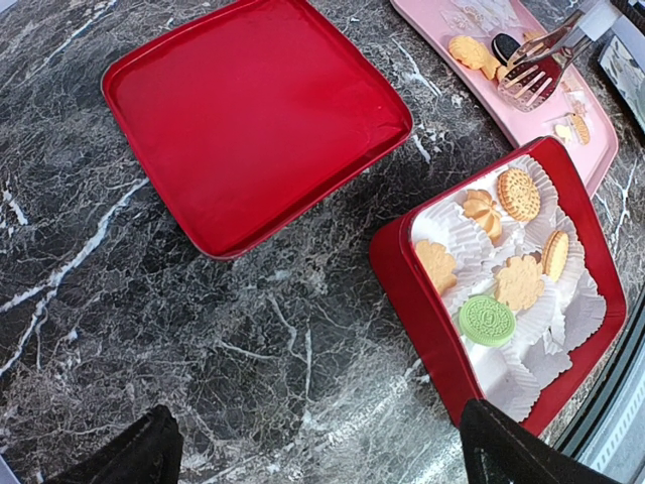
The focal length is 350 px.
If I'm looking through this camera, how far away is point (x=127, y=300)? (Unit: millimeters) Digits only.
201
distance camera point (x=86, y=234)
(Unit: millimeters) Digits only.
201
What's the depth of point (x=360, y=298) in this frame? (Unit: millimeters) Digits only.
231
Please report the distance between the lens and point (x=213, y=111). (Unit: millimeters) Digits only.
231
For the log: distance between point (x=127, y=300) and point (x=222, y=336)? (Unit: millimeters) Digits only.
67
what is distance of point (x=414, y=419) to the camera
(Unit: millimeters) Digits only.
223
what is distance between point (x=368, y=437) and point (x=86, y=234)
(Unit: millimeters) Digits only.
240
